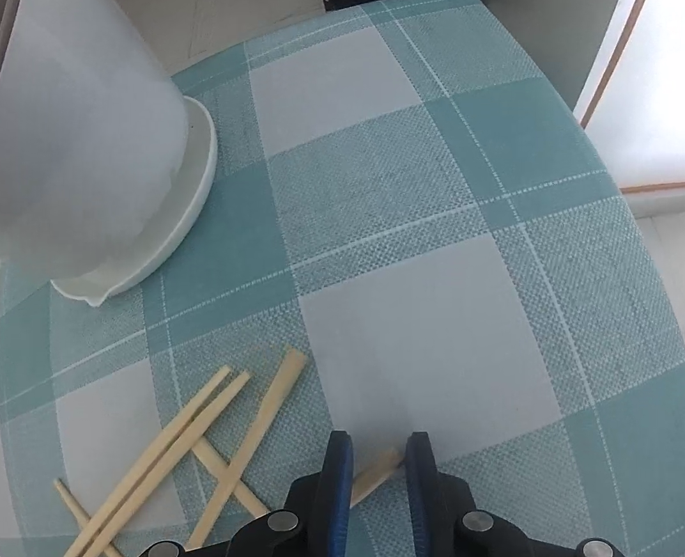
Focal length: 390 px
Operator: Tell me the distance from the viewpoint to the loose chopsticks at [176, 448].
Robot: Approximately 13.4 centimeters
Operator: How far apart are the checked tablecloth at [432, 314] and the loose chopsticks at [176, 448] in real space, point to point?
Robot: Approximately 11.0 centimeters
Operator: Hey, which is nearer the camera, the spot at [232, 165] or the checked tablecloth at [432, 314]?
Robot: The checked tablecloth at [432, 314]
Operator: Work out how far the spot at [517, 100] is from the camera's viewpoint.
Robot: Approximately 15.7 centimeters
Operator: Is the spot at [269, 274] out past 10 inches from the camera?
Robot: No
